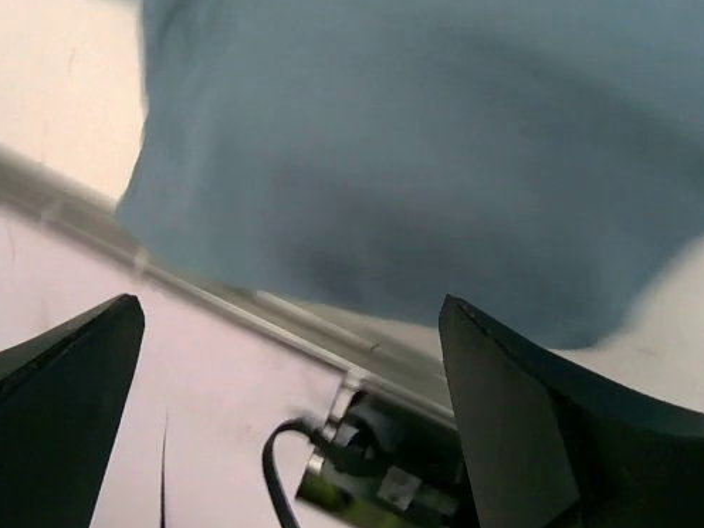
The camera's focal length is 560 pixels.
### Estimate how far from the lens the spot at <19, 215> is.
299 millimeters

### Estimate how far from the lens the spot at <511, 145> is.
200 millimeters

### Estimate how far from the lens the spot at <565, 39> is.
177 millimeters

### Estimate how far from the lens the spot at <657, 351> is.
222 millimeters

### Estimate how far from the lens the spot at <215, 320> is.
290 millimeters

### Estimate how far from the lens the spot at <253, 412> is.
319 millimeters

